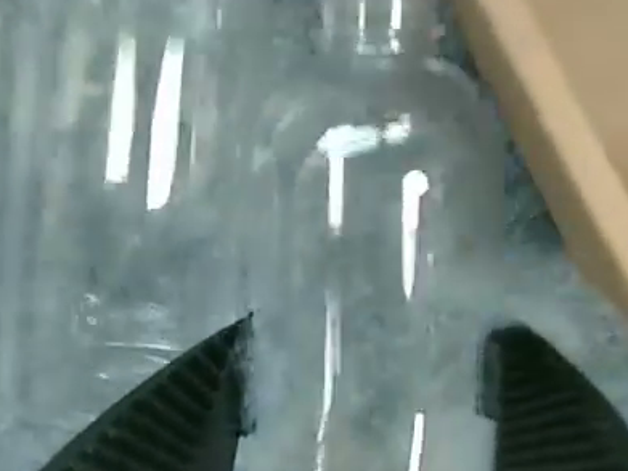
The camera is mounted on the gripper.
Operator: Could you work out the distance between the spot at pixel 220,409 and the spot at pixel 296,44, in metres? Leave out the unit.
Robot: 0.068
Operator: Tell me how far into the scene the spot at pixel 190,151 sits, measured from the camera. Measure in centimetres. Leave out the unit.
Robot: 14.6
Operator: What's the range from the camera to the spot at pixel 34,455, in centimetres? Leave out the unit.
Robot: 15.9
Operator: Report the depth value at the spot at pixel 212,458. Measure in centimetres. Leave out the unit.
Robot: 11.4
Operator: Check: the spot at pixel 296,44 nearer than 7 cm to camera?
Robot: no
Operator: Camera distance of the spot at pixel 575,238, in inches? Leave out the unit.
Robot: 4.7
